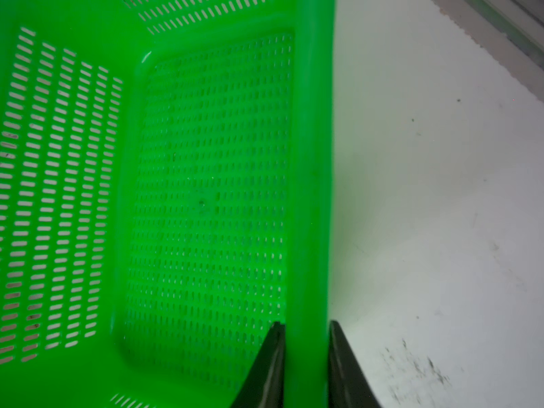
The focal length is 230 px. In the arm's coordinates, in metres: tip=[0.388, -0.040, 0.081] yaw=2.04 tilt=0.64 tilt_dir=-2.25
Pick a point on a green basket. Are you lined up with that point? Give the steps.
Green basket: at (311, 176)
Spot straight below the gripper: (302, 333)
Offset right in the picture ≈ 0.010 m
Offset up in the picture ≈ 0.055 m
Picture right, in the arm's axes = (cos(yaw), sin(yaw)) = (cos(2.04), sin(2.04)) = (-0.452, 0.892)
Picture up, in the arm's axes = (-sin(yaw), cos(yaw)) = (-0.892, -0.452)
Move = offset right × picture right + offset up × picture up = 0.010 × (-0.452, 0.892) + 0.055 × (-0.892, -0.452) = (-0.054, -0.016) m
New position = tip + move = (0.388, -0.040) + (-0.054, -0.016) = (0.334, -0.056) m
Length of the move = √((-0.054)² + (-0.016)²) = 0.056 m
Lined up (within 0.02 m)? 0.056 ≥ 0.02, so no
